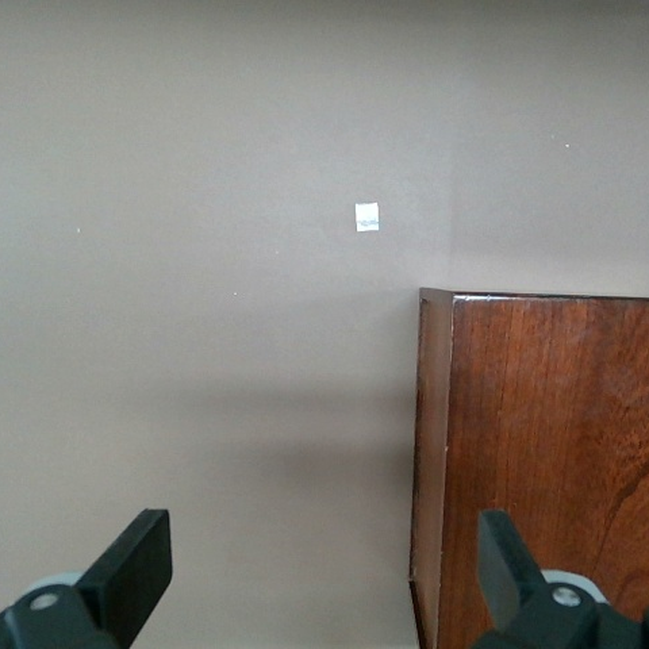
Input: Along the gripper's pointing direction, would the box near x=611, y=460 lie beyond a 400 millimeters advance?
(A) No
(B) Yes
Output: (A) No
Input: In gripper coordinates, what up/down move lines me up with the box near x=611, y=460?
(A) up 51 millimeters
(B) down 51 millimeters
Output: (B) down 51 millimeters
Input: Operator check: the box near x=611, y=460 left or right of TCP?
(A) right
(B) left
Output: (A) right
